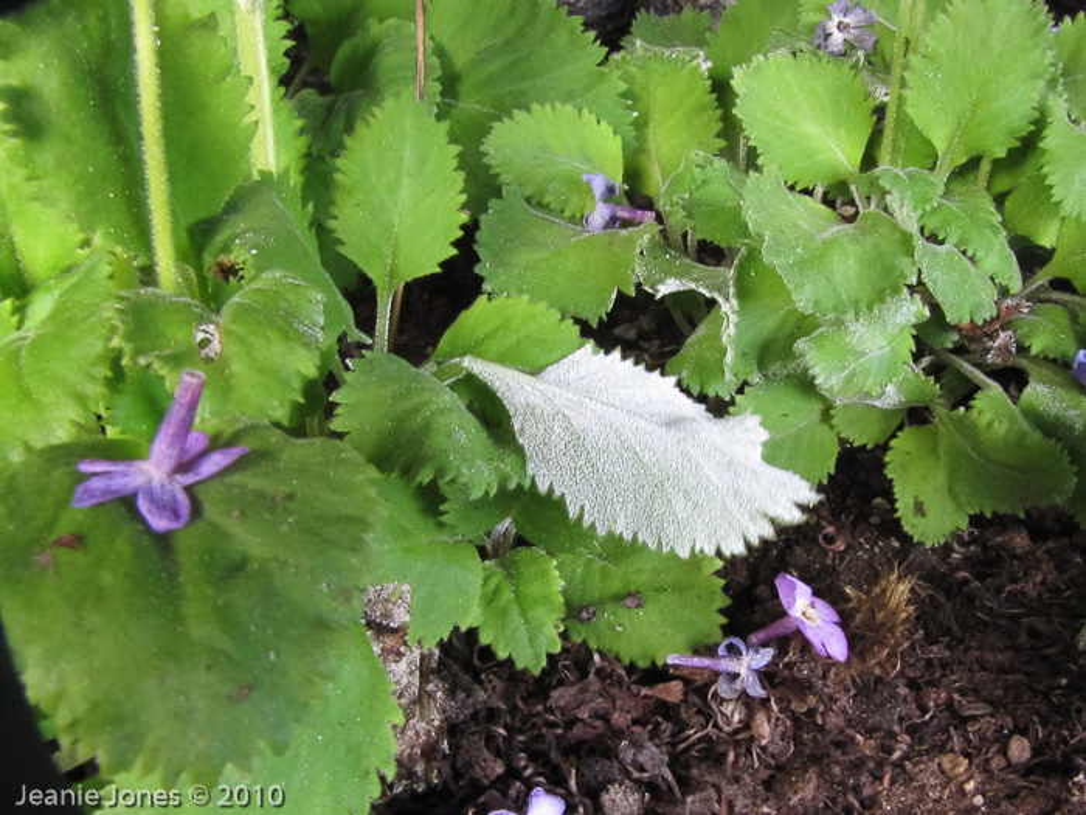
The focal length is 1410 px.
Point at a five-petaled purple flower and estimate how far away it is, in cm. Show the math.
Location: (162, 466)
Edge pixels: (72, 505), (202, 391)
Span in the image = √((202 - 72)² + (505 - 391)²) = 173 px
Actual span ≈ 1.5 cm
Depth = focal length × actual span / span in the image = 1410 × 1.5 / 173 = 12.2 cm
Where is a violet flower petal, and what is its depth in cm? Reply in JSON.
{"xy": [110, 485], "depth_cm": 11.9}
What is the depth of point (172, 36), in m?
0.140
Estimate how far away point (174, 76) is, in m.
0.141
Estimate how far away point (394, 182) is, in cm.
15.8
